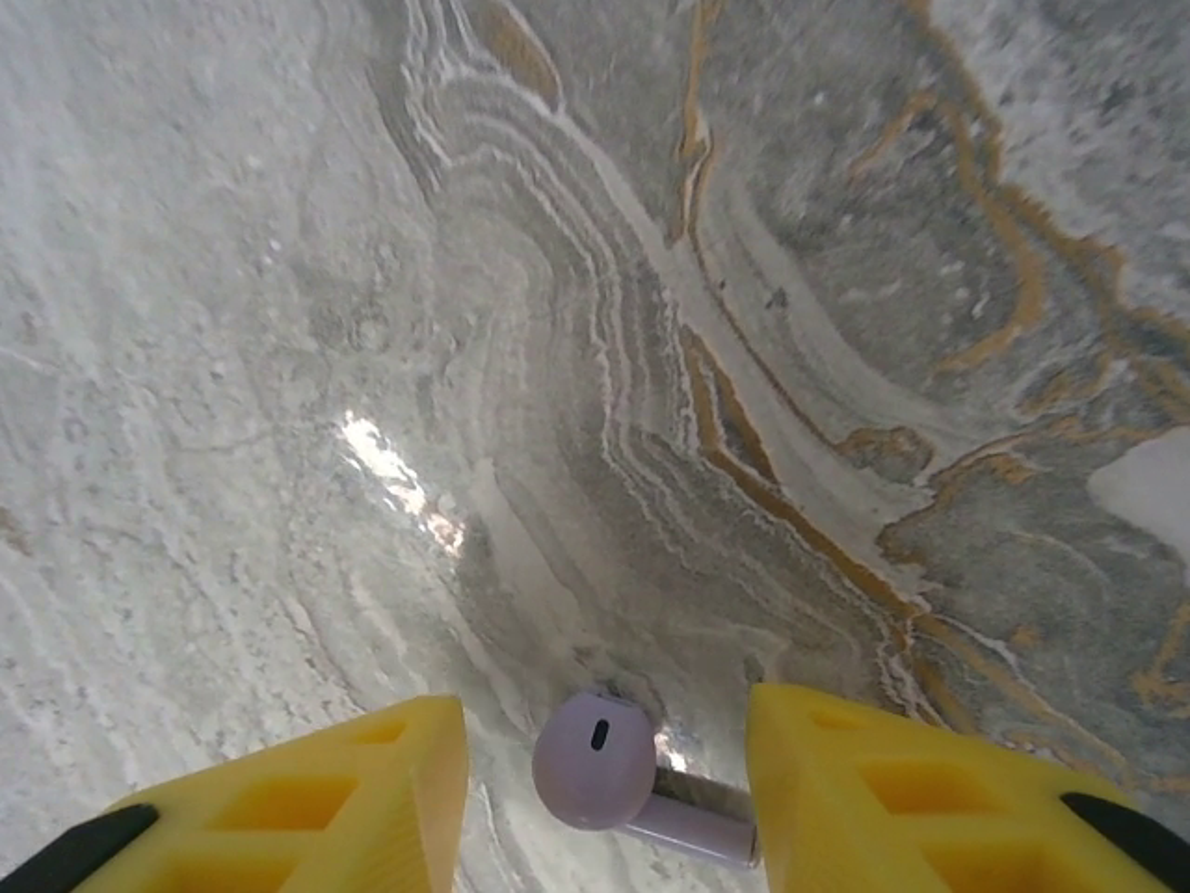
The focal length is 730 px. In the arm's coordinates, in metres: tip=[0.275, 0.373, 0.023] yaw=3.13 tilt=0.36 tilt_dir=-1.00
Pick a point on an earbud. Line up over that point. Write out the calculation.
Earbud: pixel (592, 754)
Spot straight below the gripper: (605, 722)
Gap right in the picture ≈ -0.001 m
Gap up in the picture ≈ -0.002 m
Picture right, in the arm's axes = (cos(yaw), sin(yaw)) = (cos(3.13), sin(3.13)) = (-1.000, 0.012)
Picture up, in the arm's axes = (-sin(yaw), cos(yaw)) = (-0.012, -1.000)
Move = gap right × picture right + gap up × picture up = -0.001 × (-1.000, 0.012) + (-0.002) × (-0.012, -1.000) = (0.001, 0.002) m
Target = tip + move = (0.275, 0.373) + (0.001, 0.002) = (0.276, 0.375) m
Distance to move = √(0.001² + 0.002²) = 0.002 m
Lined up to begin with (within 0.02 m)? 0.002 < 0.02, so yes
